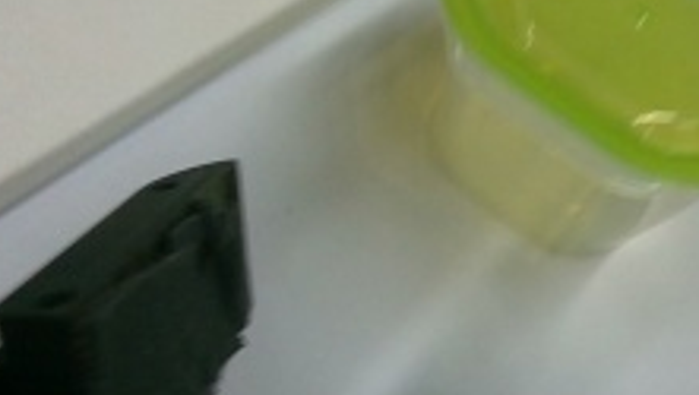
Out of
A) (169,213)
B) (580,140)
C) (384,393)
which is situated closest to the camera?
(169,213)

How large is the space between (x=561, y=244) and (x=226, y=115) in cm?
10.2

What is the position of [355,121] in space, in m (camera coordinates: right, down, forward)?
(0.002, -0.022, 0.205)

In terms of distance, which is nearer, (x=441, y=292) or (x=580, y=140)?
(x=580, y=140)

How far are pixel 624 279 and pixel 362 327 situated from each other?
3.07 inches

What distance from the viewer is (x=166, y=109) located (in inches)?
7.64

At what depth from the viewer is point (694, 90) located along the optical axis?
0.152 m

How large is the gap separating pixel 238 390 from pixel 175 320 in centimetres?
8.3

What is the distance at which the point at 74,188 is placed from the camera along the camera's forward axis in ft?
0.585

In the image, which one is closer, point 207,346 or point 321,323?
point 207,346

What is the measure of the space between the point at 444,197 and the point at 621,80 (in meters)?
0.064

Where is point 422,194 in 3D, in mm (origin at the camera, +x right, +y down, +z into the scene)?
(21, -1, 194)

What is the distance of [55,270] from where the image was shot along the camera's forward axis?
0.076 meters

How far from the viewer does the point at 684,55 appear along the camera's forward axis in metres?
0.159

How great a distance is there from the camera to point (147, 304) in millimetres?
74

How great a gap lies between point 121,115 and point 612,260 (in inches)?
5.42

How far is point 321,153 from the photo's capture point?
7.73 inches

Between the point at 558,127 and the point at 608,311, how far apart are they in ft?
0.238

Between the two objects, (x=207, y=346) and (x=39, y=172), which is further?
(x=39, y=172)

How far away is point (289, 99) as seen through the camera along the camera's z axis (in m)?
0.205

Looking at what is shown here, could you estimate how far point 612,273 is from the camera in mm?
188

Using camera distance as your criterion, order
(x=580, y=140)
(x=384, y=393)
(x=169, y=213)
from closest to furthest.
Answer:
1. (x=169, y=213)
2. (x=580, y=140)
3. (x=384, y=393)

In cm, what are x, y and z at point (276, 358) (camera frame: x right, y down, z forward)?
(-1.6, 3.7, 16.3)
